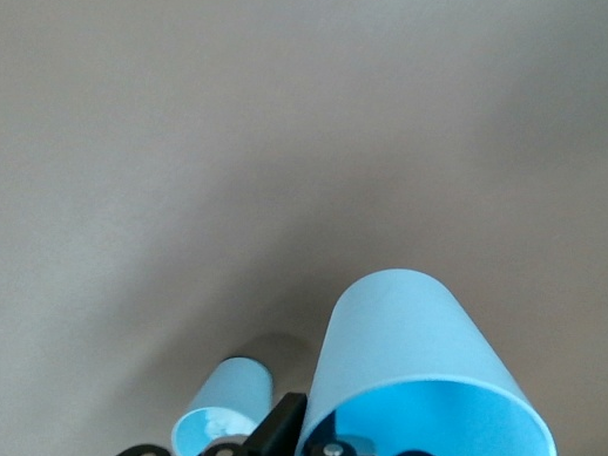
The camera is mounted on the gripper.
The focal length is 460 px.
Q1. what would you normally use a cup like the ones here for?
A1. it's normally used for holding drinks.

Q2. Please report the distance between the lens and the point at <549, 50>. Round it.
A2. ~12 in

Q3. Which one's further back, the point at <470, 92> or the blue cup @ <427, 403>?
A3. the point at <470, 92>

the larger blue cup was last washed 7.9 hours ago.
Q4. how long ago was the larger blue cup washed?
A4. 7.9 hours ago

Q5. What distance is there between the point at <574, 211> and the blue cup @ <427, 403>? Round it.
A5. ~9 in

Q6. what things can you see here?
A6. two light blue cups and part of a black gripper on a plain greyish surface.

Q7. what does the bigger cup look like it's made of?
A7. plastic, by the look of it

Q8. Estimate depth: the point at <574, 211>. Round it.
A8. ~13 in

